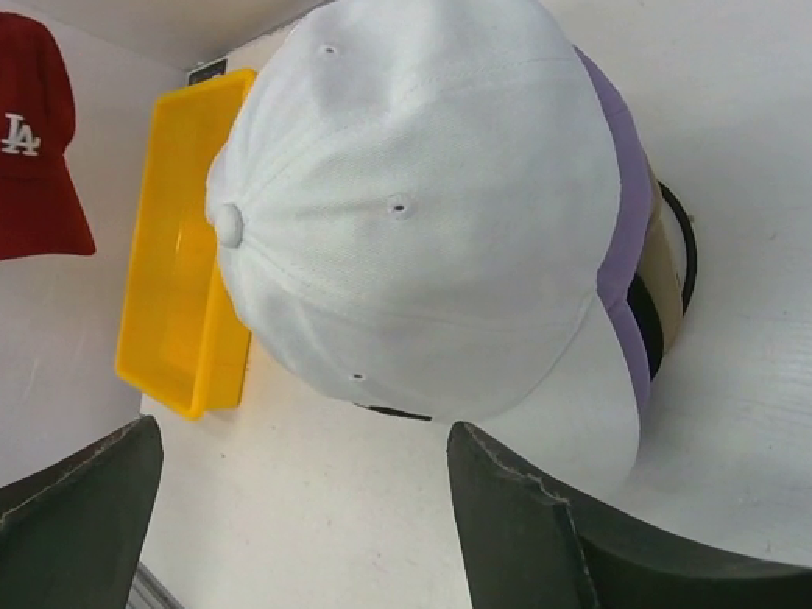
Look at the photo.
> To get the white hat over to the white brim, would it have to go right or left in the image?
Right
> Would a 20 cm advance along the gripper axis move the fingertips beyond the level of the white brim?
Yes
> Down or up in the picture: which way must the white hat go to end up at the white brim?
Down
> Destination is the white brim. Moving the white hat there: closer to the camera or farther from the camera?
Farther
